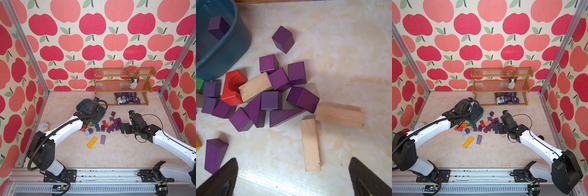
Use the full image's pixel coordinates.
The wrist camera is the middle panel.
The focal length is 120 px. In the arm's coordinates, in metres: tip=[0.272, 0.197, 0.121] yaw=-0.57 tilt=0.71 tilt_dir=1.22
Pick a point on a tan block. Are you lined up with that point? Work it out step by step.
Tan block: at (310, 144)
Going straight down, the gripper lands at: (303, 147)
Error right in the image ≈ 0.012 m
Error up in the image ≈ 0.004 m
Image right, in the arm's axes = (cos(yaw), sin(yaw)) = (cos(-0.57), sin(-0.57)) = (0.842, -0.540)
Image up, in the arm's axes = (-sin(yaw), cos(yaw)) = (0.540, 0.842)
Move = error right × image right + error up × image up = 0.012 × (0.842, -0.540) + 0.004 × (0.540, 0.842) = (0.012, -0.003) m
New position = tip + move = (0.272, 0.197) + (0.012, -0.003) = (0.284, 0.194) m
Distance to move = √(0.012² + (-0.003)²) = 0.012 m
Lined up (within 0.02 m)? 0.012 < 0.02, so yes
